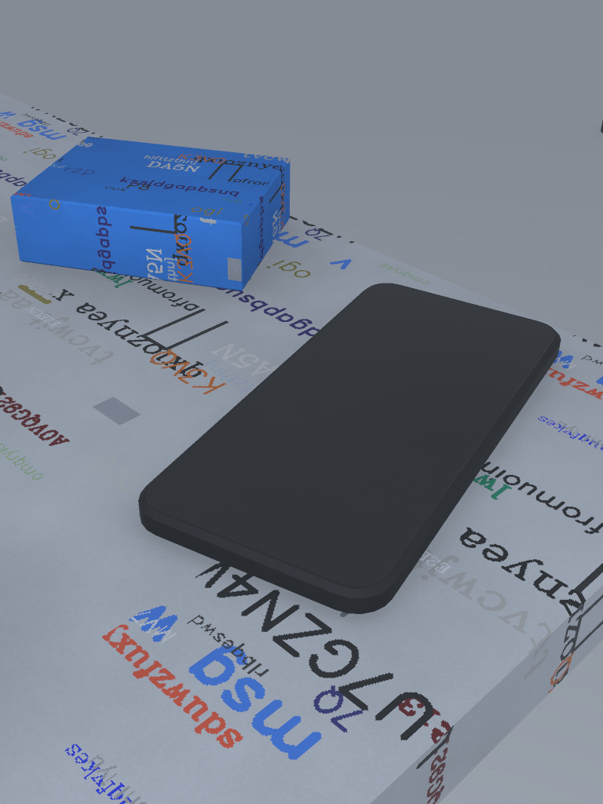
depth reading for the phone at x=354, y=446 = 11 in
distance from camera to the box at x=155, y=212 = 14 in
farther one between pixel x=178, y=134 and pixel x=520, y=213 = pixel x=178, y=134
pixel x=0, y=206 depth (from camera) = 17 in
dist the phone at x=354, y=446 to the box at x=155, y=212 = 5 in
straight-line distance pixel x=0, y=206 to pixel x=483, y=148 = 96 in
